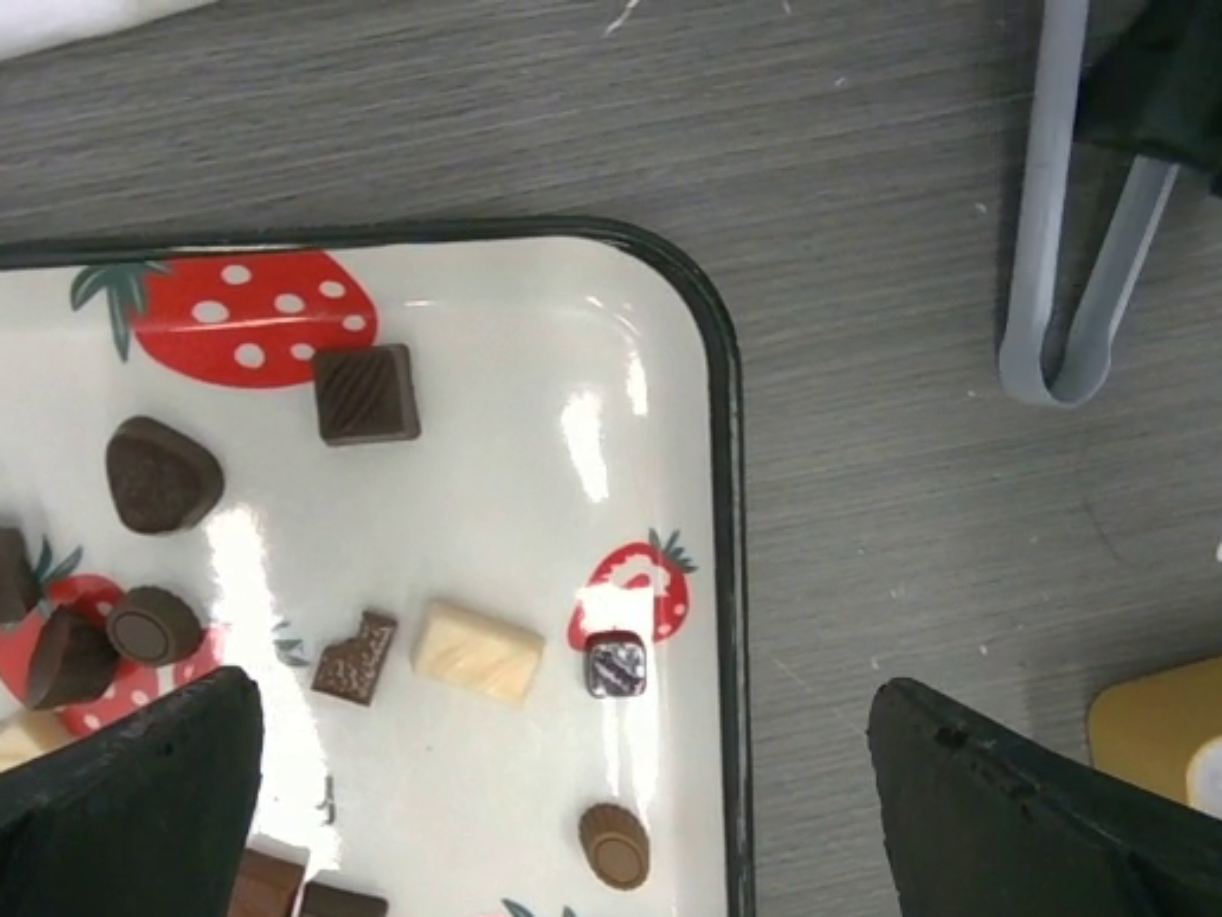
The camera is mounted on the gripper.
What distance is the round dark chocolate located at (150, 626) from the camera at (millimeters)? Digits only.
284
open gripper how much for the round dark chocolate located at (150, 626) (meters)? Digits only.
0.023
